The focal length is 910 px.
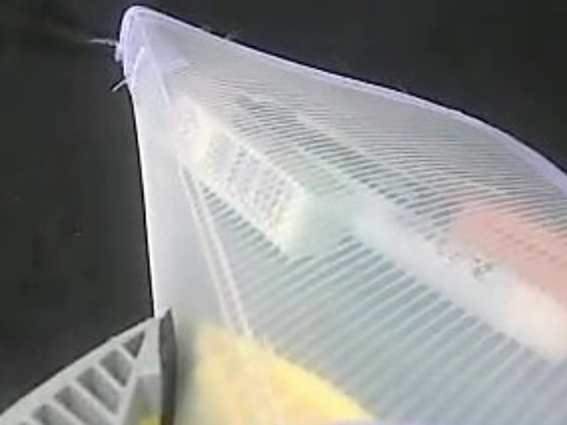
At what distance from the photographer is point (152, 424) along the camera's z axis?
120 millimetres

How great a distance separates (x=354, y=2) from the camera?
0.288 m

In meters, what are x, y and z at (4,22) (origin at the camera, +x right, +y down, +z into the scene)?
(-0.083, -0.057, 0.270)

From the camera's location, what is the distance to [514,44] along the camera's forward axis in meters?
0.298

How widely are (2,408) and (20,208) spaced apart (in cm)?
6.0

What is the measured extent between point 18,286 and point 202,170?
99 millimetres

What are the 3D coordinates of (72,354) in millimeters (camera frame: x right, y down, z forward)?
(-64, 43, 277)

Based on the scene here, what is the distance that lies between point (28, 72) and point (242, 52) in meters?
0.065

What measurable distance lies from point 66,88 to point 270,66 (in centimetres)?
6.2

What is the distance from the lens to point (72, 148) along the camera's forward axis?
0.275 meters

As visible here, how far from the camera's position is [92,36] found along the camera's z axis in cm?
27.5

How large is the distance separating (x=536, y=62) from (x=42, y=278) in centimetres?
17.2

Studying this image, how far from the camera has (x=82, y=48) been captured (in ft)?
0.900

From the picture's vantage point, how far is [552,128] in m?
0.301

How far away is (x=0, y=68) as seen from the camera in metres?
0.270

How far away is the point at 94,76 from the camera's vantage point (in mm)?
275

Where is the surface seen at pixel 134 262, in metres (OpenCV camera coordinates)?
(-0.046, 0.015, 0.279)
